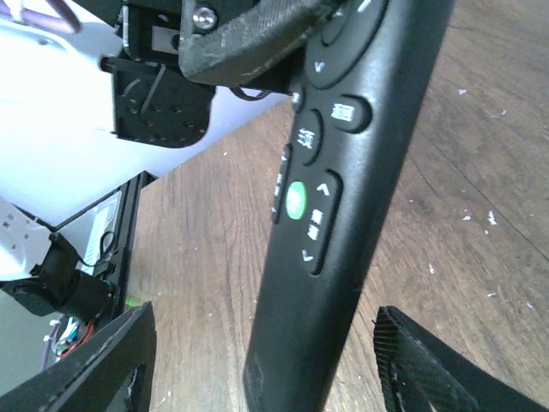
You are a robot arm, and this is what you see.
(1) What's the depth to the spot at pixel x=455, y=65? Measure in centimeters.
Solution: 43.3 cm
(2) Of the two, the spot at pixel x=297, y=245 and the spot at pixel x=255, y=184, which one is farther back?
Solution: The spot at pixel x=255, y=184
(3) how far between the spot at pixel x=255, y=184 and the spot at pixel x=297, y=245
Measure in centimeters.
Solution: 42.4 cm
(4) When you look at this picture and think about how far things are from the camera, which would you say is nearer, the spot at pixel x=253, y=51 or the spot at pixel x=494, y=154?
Solution: The spot at pixel x=253, y=51
(5) How far does the spot at pixel x=416, y=390 lie from the point of view of this shot? Measure in centimeters.
Solution: 7.5 cm
